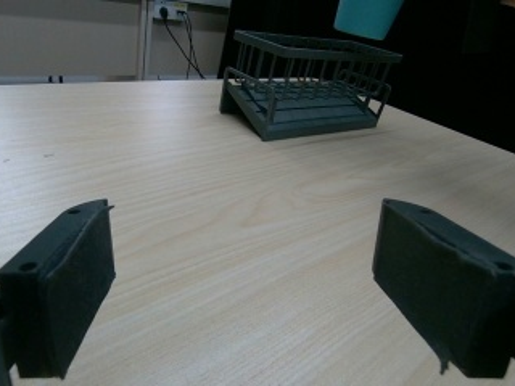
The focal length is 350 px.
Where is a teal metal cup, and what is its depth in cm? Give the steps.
Position in the image: (366, 16)
Endpoints: (335, 20), (393, 20)
Span in the image = 393 - 335 = 58 px
True span ≈ 6.2 cm
Distance from the camera = focal length × true span / span in the image = 350 × 6.2 / 58 = 37.4 cm
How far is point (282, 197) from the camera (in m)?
0.32
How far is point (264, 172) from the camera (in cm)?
35.0
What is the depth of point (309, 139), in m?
0.46
